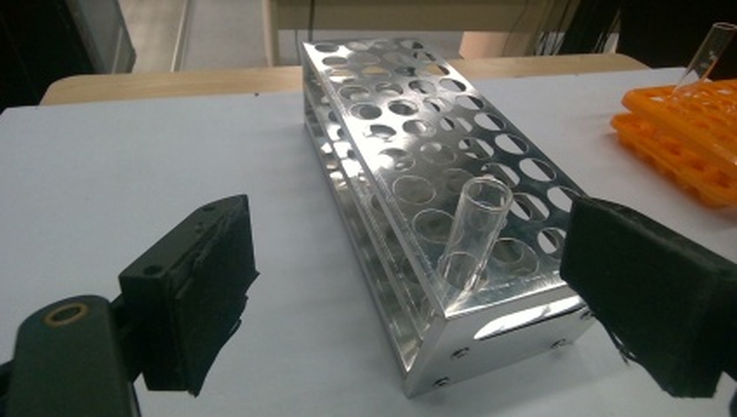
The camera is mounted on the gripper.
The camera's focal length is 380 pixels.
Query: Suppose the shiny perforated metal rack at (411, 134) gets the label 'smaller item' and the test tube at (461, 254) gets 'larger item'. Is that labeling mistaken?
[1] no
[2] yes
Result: 2
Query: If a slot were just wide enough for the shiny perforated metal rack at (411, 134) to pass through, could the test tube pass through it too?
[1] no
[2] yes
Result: 2
